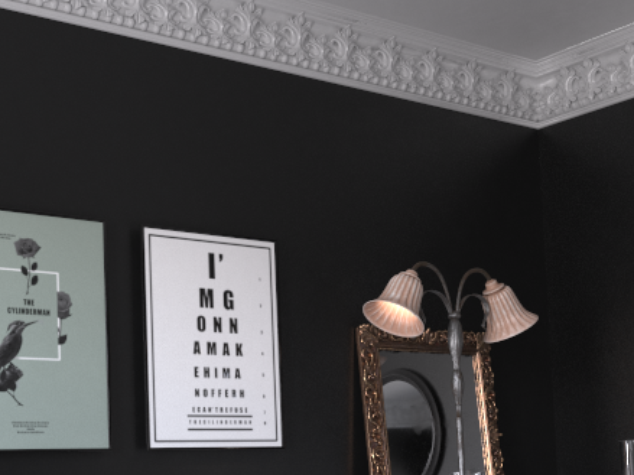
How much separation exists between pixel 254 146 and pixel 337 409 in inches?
56.6

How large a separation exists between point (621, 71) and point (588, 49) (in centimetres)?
28

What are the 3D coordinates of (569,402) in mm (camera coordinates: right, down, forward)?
(1544, 1000, 7693)

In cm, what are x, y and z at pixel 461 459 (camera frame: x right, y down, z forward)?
(72, 111, 633)

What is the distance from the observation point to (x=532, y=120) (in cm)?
811

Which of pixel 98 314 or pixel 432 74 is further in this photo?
pixel 432 74

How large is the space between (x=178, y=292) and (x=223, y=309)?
0.26 meters

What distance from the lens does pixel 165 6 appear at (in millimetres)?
6509

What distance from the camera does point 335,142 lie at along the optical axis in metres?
7.10

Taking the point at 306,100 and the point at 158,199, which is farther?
the point at 306,100

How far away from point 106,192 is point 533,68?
3.13m

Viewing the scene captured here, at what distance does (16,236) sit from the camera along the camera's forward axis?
5800 mm

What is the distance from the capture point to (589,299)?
7656 mm

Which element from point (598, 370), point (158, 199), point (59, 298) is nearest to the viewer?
point (59, 298)

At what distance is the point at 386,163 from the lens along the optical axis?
24.0 feet

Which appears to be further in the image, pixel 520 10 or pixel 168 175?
pixel 520 10

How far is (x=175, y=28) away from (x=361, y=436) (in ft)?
7.56

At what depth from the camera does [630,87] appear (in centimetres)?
755

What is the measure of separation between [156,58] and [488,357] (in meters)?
2.56

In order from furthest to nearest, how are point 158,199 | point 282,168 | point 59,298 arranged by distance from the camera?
1. point 282,168
2. point 158,199
3. point 59,298

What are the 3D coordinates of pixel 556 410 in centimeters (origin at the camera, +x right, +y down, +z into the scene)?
(148, 106, 777)

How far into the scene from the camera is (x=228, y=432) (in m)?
6.27

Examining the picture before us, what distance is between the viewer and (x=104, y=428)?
19.3 ft
